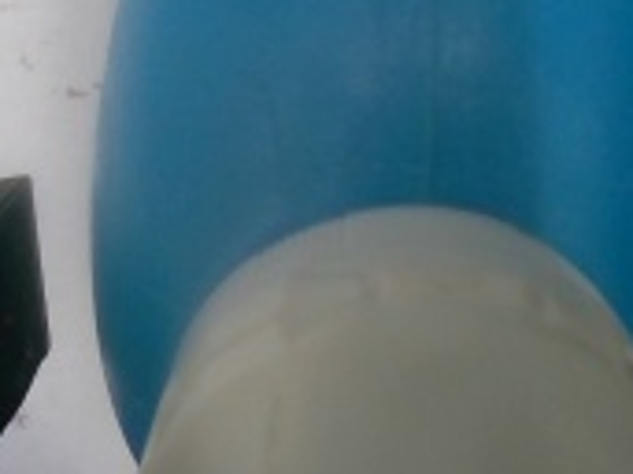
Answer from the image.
**Question:** Is pixel (27, 57) at less than 20 centimetres from the camera?
**Answer:** no

**Question:** If I drew a straight line from pixel (90, 412) to pixel (5, 442), how long would it be, in centimeters? A rough figure will do.
**Answer:** approximately 4 centimetres

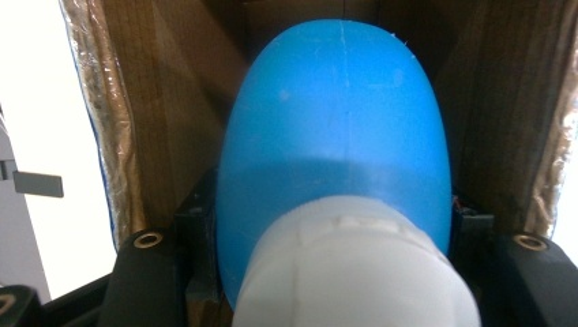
**Question:** Is pixel (296, 123) at less than 3 centimetres from the camera?
**Answer:** no

**Question:** If I drew a straight line from pixel (75, 241) to pixel (360, 97), how long would it be, in centimeters? A rough figure will do.
**Answer:** approximately 30 centimetres

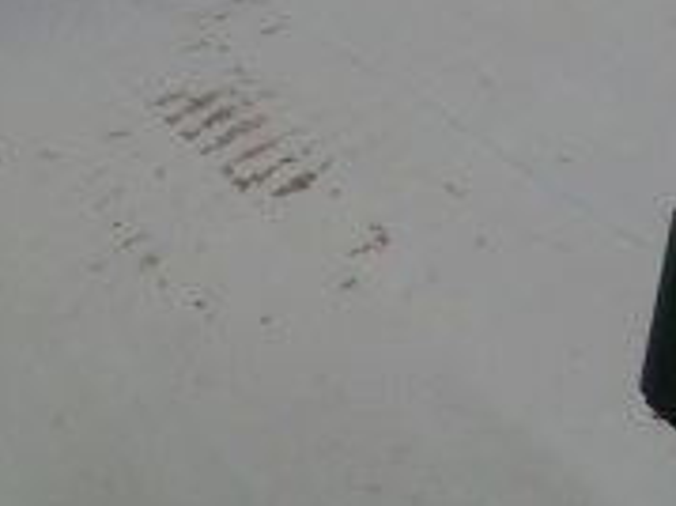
**Question:** Is pixel (349, 300) at less than 20 centimetres from the camera?
**Answer:** no

**Question:** If I drew a straight line from pixel (587, 300) to pixel (326, 96), how long would it be, in centimeters? A rough figure will do.
**Answer:** approximately 13 centimetres

